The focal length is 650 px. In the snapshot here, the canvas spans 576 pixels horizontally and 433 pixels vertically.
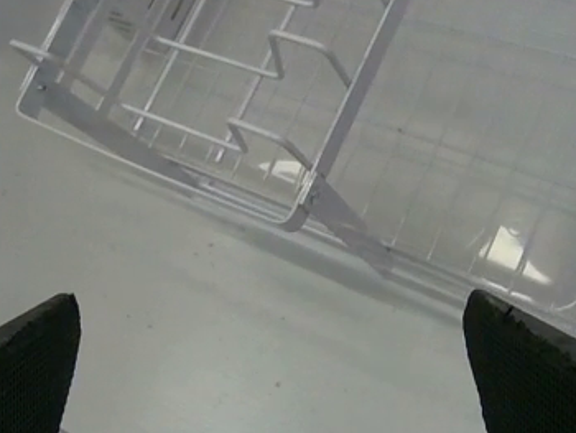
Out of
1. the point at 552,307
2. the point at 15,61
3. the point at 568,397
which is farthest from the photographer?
the point at 15,61

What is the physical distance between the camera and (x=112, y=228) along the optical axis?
1.831ft

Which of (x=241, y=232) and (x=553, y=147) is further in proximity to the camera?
(x=241, y=232)

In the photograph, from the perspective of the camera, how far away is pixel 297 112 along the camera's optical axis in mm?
531

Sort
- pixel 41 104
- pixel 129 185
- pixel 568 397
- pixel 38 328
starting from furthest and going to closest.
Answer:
pixel 129 185
pixel 41 104
pixel 38 328
pixel 568 397

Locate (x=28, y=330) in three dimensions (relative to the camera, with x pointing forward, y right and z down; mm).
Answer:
(119, -48, 21)

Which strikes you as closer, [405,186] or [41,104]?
[41,104]

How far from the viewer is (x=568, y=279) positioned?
0.44m

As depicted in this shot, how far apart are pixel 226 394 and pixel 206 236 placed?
0.413ft

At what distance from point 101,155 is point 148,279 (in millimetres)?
128

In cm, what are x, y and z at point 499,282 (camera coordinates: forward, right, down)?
(44.8, 14.6, 4.5)

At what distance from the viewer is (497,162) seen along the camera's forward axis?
0.47m

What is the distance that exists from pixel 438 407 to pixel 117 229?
0.981 ft

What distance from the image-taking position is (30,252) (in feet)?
1.90

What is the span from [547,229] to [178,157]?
0.30 m

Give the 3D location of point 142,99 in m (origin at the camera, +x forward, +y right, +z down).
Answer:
(0.584, -0.132, -0.106)

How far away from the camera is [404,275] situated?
0.47 m

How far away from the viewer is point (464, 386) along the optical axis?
0.44 metres

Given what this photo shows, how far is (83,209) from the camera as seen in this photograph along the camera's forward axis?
573 mm

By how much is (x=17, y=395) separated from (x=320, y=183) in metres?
0.16

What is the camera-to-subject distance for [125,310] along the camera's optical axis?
53.4 cm

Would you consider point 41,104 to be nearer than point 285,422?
Yes

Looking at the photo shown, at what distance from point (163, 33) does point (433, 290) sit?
1.048ft
